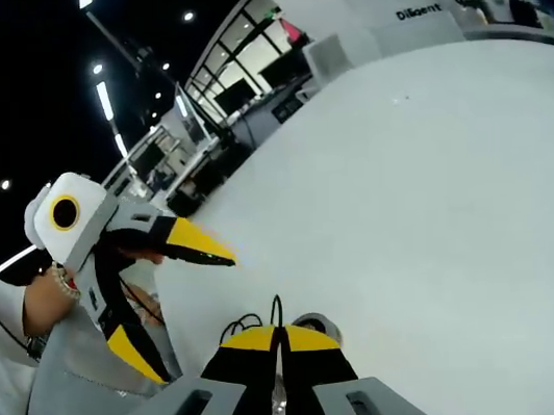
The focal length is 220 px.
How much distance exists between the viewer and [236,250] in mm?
332

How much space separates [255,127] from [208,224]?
1.842 meters

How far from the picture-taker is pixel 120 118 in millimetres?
3183

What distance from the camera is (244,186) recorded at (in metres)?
0.522

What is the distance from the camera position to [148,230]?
0.452ft

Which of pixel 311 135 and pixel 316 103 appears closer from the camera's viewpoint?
pixel 311 135

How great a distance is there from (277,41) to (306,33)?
3.681ft

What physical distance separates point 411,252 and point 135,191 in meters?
5.634

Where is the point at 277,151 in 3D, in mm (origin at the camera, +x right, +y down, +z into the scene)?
(1, -147, 564)

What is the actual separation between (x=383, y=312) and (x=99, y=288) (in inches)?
8.64

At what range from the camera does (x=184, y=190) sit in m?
3.962

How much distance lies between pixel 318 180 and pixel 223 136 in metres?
0.570

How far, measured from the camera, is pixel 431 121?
0.252m

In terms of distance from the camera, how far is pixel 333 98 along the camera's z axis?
25.14 inches

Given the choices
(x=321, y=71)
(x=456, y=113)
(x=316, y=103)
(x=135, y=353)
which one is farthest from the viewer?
(x=321, y=71)

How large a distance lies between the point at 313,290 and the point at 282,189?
217 mm

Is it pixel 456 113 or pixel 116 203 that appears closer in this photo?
pixel 116 203

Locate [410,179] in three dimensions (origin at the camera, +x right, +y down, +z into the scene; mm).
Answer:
(147, -33, 210)

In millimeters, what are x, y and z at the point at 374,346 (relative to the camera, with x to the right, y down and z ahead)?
(69, 98, 121)

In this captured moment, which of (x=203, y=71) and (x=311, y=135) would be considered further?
(x=203, y=71)

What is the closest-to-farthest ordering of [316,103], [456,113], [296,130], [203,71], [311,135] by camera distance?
[456,113]
[311,135]
[296,130]
[316,103]
[203,71]

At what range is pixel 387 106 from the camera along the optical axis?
0.371 meters

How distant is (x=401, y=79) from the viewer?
1.429ft
